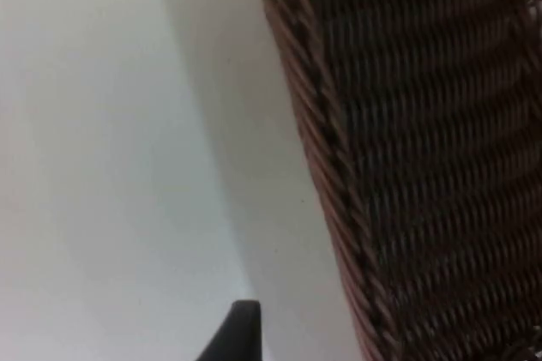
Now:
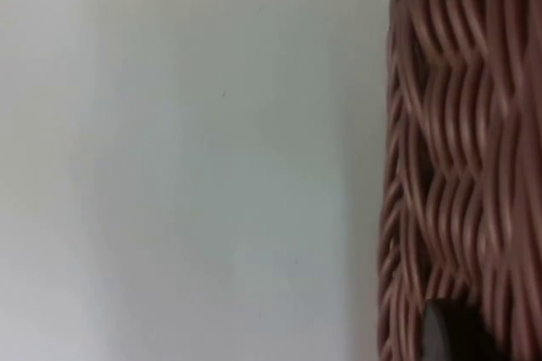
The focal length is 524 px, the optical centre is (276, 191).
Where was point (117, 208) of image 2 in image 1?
[149, 156]
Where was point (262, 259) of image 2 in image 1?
[274, 198]
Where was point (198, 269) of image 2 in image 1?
[220, 207]
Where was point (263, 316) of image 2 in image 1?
[279, 249]
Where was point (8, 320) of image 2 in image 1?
[64, 252]
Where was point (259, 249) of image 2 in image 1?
[271, 189]
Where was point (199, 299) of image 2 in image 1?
[222, 234]
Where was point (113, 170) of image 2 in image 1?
[144, 124]
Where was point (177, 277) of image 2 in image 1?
[203, 214]
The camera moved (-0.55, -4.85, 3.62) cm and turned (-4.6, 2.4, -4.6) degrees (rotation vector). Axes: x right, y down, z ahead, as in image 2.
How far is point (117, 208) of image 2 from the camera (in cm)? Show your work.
Same point in image 1: (149, 156)
Lens distortion: small
Without the rotation = (149, 156) rotated by (4.6, -2.4, 4.6) degrees = (129, 102)
Disparity in y = 102 - 208 = -106 px
Pixels from centre = 102 - 191 = -89 px
Depth = (focal length × move down - pixels from centre × move ahead) / disparity = (524 × (-4.85) - (-89) × 3.62) / (-106) = (-2541.4 - (-322.18)) / (-106) = -2219.22 / (-106) = 20.9 cm
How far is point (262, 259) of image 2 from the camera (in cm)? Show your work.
Same point in image 1: (274, 198)
Lens distortion: small
Without the rotation = (274, 198) rotated by (4.6, -2.4, 4.6) degrees = (253, 155)
Disparity in y = 155 - 259 = -104 px
Pixels from centre = 155 - 191 = -36 px
Depth = (focal length × move down - pixels from centre × move ahead) / disparity = (524 × (-4.85) - (-36) × 3.62) / (-104) = (-2541.4 - (-130.32)) / (-104) = -2411.08 / (-104) = 23.2 cm
